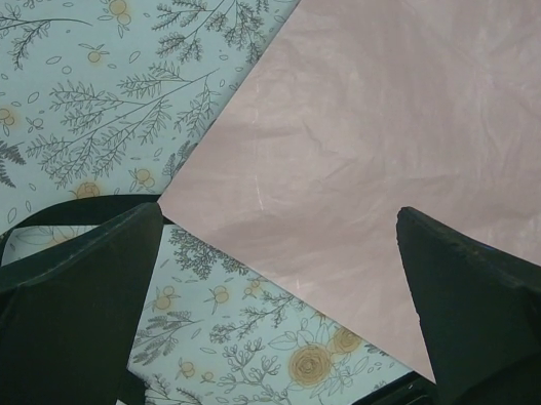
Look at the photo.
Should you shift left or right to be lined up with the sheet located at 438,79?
The answer is right.
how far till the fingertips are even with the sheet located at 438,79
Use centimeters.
Around 21.0 centimeters forward.
